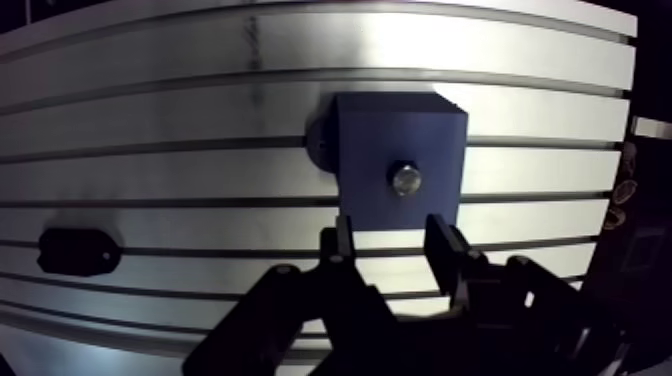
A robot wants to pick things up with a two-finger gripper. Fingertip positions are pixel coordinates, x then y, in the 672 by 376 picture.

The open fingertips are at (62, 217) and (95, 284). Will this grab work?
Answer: Yes

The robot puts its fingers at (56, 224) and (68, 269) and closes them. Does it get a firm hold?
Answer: Yes

